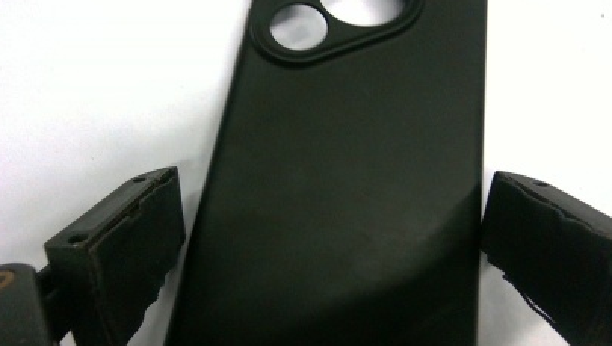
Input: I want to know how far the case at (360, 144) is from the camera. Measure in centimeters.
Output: 8.7 cm
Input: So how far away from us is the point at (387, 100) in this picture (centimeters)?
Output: 9.0 cm
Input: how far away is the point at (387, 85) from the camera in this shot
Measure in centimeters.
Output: 9.1 cm
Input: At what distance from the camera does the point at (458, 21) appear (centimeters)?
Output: 9.9 cm
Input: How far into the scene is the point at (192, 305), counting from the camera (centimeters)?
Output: 7.9 cm
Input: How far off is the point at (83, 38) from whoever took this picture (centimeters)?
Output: 11.2 cm
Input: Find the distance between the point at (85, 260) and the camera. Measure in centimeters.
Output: 5.4 cm
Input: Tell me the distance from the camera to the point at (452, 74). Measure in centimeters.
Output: 9.3 cm
